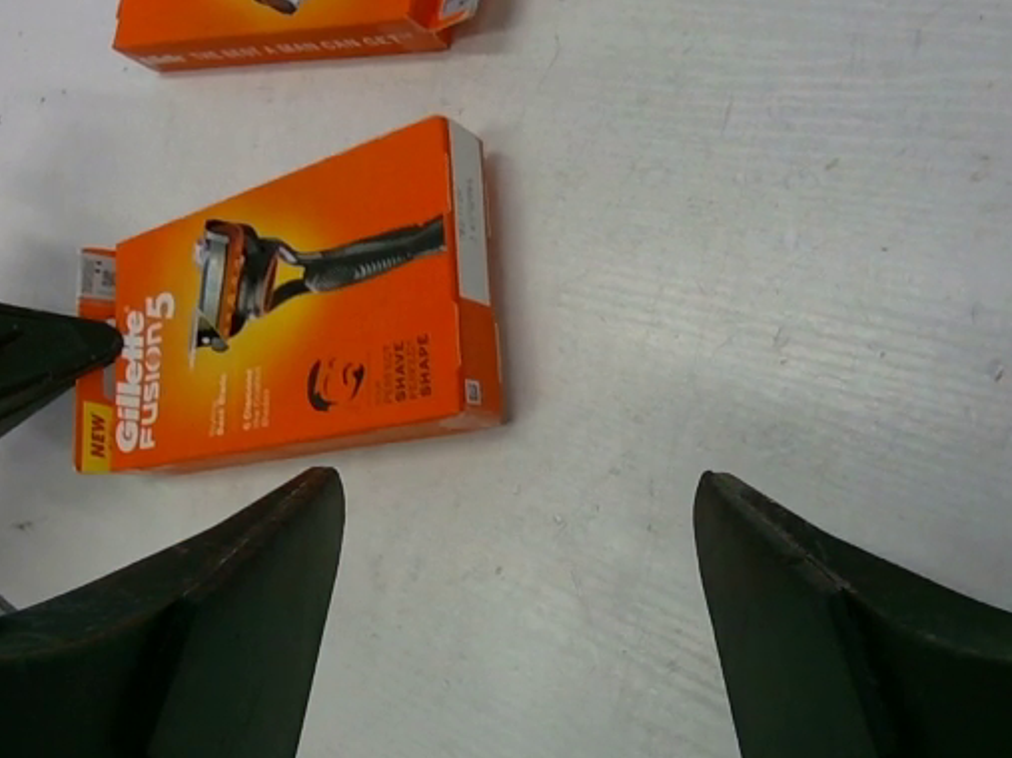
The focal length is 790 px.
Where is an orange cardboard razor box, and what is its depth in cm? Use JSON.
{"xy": [308, 314], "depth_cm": 27.5}
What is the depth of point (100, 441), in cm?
32.1
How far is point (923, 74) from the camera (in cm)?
21.2
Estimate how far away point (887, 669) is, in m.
0.069
